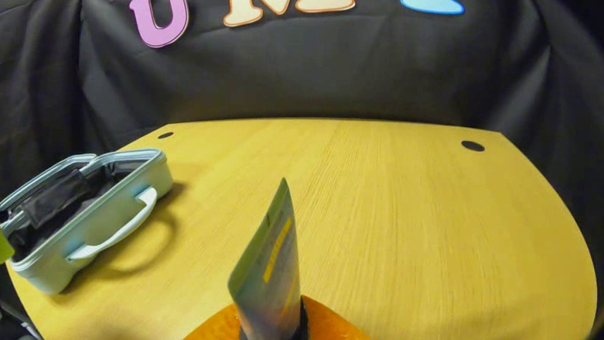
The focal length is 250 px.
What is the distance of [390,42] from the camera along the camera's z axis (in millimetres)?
530

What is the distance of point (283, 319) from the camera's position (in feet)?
0.285

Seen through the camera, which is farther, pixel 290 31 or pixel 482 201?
pixel 290 31

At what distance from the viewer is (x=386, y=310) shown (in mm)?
182

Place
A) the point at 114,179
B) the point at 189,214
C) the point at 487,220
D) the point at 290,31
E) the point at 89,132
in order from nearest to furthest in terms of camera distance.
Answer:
1. the point at 487,220
2. the point at 189,214
3. the point at 114,179
4. the point at 290,31
5. the point at 89,132

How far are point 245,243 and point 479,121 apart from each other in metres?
0.695

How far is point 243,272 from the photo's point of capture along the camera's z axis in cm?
7.0

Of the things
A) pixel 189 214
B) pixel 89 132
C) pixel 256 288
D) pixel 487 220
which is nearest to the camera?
pixel 256 288

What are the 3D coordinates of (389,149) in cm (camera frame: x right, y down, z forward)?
(17.7, -5.0, 48.0)

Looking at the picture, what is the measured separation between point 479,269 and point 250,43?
0.733 m

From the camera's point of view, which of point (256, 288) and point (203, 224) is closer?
point (256, 288)

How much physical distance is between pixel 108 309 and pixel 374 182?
0.419 meters

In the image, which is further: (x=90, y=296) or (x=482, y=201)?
(x=482, y=201)

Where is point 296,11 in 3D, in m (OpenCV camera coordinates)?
(0.001, -0.478, 0.531)

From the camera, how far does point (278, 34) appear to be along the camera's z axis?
576 millimetres

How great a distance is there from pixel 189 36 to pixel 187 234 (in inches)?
26.17

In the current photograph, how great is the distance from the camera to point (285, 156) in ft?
1.587

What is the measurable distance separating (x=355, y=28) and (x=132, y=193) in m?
0.636

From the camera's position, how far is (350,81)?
0.608 meters

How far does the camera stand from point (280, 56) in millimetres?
609

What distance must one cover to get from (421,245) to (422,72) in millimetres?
516

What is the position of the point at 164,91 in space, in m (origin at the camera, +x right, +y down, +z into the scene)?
(-0.453, -0.313, 0.708)

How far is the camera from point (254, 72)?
2.115ft
